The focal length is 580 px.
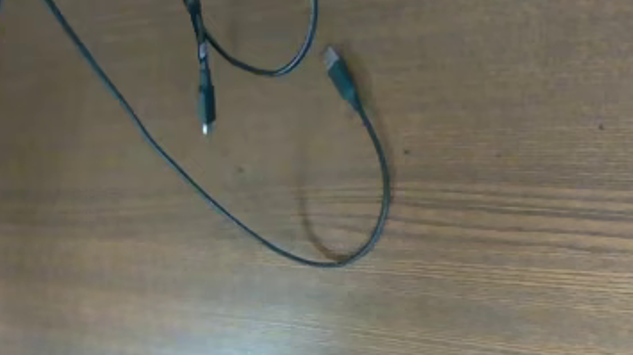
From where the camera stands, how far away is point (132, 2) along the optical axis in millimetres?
544

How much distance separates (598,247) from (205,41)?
340 mm

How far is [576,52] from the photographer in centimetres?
33.4

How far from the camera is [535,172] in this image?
1.122 feet

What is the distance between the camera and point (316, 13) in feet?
1.436

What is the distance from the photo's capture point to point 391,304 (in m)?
0.390

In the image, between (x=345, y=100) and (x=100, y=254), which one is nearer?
(x=345, y=100)

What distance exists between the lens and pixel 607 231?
1.039 ft

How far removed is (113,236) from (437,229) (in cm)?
30.9

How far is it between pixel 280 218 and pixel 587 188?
8.78 inches

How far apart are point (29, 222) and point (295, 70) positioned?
1.100 feet

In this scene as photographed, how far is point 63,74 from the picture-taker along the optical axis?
59.1cm

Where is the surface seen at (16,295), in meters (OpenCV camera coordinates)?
(-0.296, 0.119, 0.615)

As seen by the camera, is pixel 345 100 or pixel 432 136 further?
pixel 345 100

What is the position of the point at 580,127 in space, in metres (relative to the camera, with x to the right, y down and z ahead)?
(0.157, -0.030, 0.329)

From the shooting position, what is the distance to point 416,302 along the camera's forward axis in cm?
38.0

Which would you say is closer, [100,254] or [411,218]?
[411,218]

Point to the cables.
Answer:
(207, 104)
